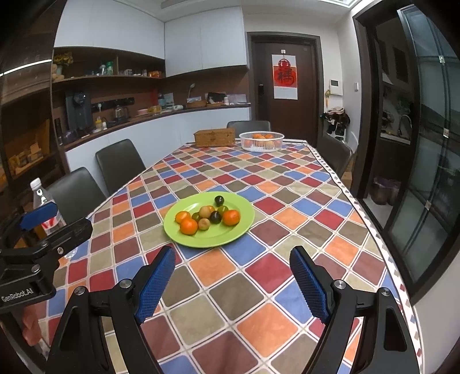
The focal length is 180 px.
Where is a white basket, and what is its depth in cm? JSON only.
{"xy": [261, 144], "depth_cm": 88.2}
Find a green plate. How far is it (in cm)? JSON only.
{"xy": [184, 236], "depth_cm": 36.5}
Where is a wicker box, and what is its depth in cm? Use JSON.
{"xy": [214, 137], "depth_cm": 105.4}
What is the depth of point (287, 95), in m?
2.060
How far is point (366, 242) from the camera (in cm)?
31.3
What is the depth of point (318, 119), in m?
2.051
